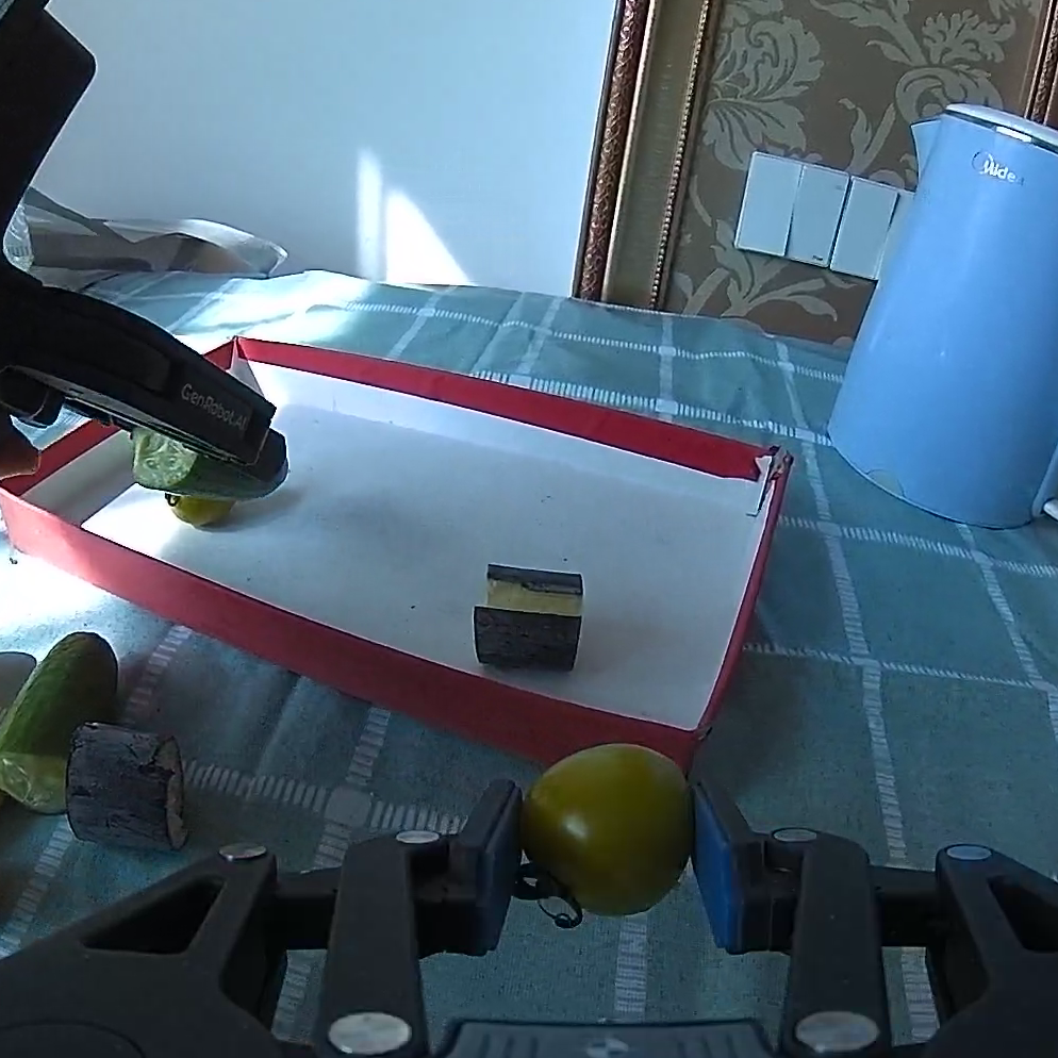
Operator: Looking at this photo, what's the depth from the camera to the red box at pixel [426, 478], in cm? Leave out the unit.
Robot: 37.3
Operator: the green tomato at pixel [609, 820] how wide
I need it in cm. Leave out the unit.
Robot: 2.9
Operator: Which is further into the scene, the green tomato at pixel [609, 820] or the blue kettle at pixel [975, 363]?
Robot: blue kettle
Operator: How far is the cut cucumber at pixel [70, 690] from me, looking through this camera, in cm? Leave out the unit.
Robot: 21.1
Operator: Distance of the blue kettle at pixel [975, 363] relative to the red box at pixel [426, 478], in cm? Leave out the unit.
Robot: 29.9
